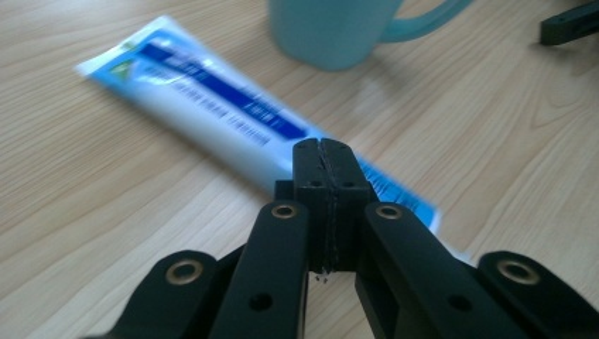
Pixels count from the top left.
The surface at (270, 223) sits 71 mm from the camera.
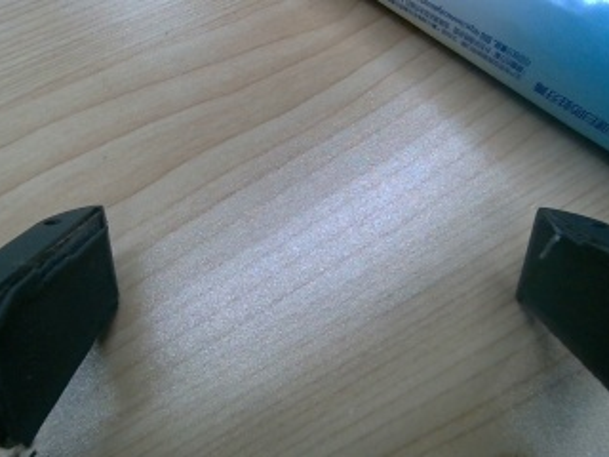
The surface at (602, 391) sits 94 mm from the camera.
